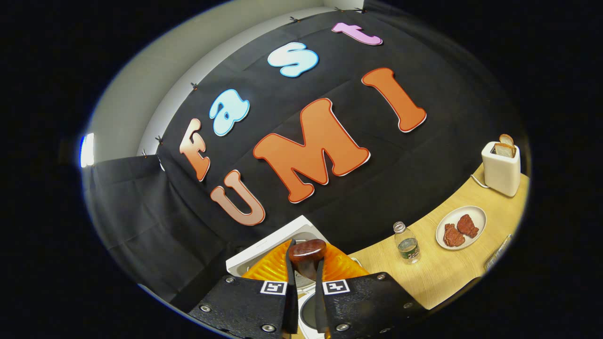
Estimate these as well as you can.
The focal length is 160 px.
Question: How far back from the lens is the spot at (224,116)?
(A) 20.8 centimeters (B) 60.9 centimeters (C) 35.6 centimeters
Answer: B

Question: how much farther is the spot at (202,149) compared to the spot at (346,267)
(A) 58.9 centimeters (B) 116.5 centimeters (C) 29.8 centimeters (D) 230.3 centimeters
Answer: A

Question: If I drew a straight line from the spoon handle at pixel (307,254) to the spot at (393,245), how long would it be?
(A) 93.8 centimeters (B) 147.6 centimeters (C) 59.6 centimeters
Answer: C

